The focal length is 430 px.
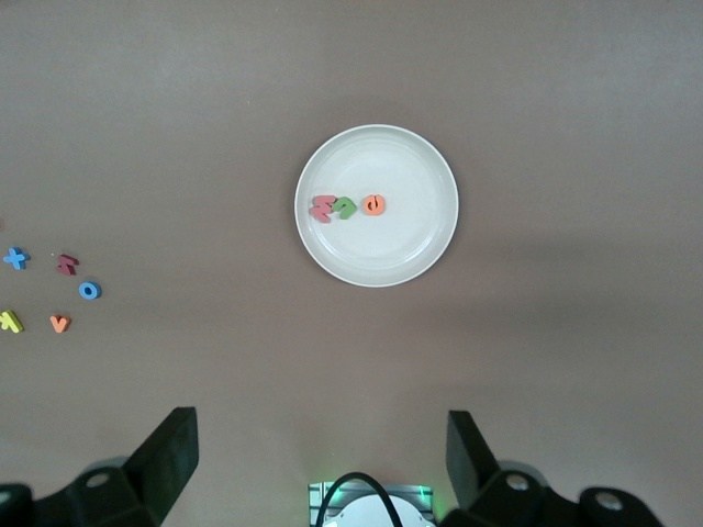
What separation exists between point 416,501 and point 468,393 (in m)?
0.212

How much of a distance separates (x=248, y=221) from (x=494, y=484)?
0.491 metres

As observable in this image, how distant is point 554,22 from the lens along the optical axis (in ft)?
1.543

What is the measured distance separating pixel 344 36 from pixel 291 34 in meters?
0.061

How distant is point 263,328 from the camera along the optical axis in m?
0.596

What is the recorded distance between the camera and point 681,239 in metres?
0.535

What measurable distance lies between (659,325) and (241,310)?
57.1 centimetres

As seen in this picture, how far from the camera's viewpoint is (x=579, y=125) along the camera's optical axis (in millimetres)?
501

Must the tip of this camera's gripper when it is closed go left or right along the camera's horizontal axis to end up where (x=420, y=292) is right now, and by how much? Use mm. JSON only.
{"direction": "right", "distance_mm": 99}

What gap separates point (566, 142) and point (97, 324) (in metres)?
0.672

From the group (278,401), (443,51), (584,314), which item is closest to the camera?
(443,51)

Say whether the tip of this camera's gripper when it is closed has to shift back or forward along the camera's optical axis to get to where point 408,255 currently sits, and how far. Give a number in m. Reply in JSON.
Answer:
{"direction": "forward", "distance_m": 0.386}

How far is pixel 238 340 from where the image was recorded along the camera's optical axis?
0.603m

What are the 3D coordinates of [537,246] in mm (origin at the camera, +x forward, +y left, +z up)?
(546, -236, 24)

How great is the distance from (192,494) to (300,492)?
0.178m

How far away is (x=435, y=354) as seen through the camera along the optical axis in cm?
59.6

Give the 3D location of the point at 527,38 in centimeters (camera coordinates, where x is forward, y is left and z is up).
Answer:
(47.6, -19.6, 25.6)

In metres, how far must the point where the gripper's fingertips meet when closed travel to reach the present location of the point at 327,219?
0.393

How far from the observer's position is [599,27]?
1.542 feet

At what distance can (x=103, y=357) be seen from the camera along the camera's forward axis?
620mm

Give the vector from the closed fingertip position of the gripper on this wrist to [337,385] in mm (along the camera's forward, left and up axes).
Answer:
(454, 13, -116)

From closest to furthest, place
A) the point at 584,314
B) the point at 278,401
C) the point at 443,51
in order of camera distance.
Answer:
the point at 443,51 < the point at 584,314 < the point at 278,401

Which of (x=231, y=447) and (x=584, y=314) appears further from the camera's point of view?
(x=231, y=447)

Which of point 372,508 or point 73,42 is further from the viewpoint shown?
point 372,508

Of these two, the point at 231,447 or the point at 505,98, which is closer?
the point at 505,98

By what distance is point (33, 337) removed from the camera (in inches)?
24.18

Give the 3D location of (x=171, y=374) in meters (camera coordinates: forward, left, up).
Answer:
(0.624, 0.269, -0.162)
